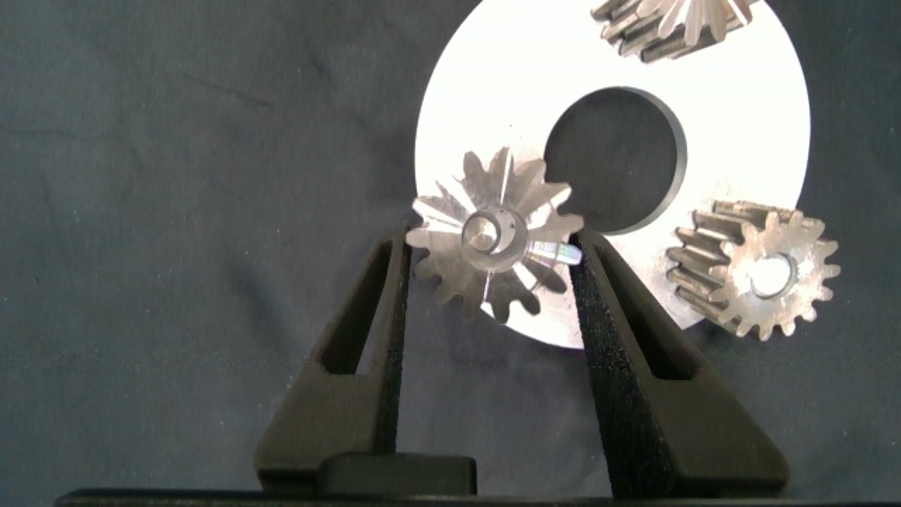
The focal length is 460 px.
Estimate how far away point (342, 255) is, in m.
0.171
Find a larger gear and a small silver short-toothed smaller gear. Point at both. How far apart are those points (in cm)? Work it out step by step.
Larger gear: pixel (493, 233), depth ≈ 11.0 cm
Small silver short-toothed smaller gear: pixel (752, 272), depth ≈ 14.1 cm
Difference in the image plane ≈ 8.4 cm
Depth difference = 14.1 − 11.0 = 3.1 cm
Straight-line distance = √(difference in the image plane² + depth difference²) = √(8.4² + 3.1²) = 9.0 cm
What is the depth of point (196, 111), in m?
0.158
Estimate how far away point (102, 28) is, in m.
0.151
